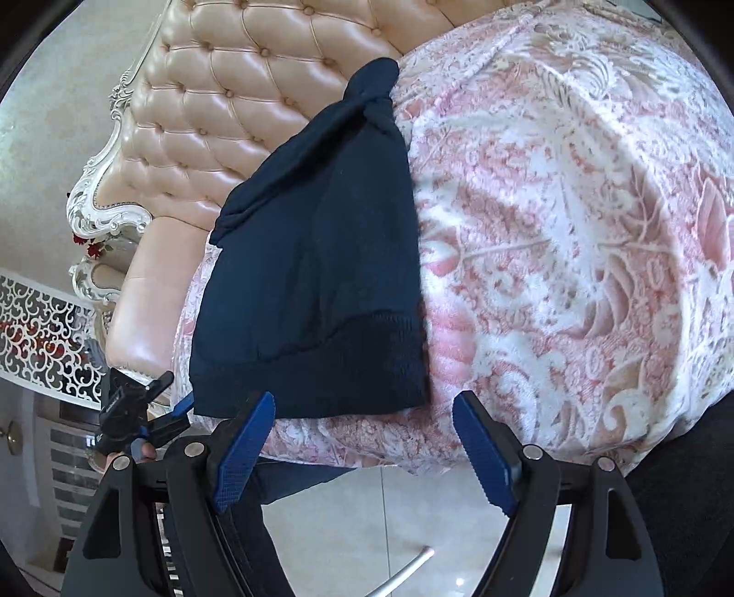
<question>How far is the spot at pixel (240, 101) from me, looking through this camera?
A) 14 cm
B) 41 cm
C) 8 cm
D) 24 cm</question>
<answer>B</answer>
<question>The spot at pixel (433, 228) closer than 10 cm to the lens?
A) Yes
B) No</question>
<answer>B</answer>
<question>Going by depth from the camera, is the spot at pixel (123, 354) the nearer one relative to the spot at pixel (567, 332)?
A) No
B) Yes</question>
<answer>A</answer>
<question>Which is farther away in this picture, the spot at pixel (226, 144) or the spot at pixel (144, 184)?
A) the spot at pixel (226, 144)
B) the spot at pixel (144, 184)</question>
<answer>B</answer>
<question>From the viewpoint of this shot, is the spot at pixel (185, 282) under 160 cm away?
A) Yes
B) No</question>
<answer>A</answer>
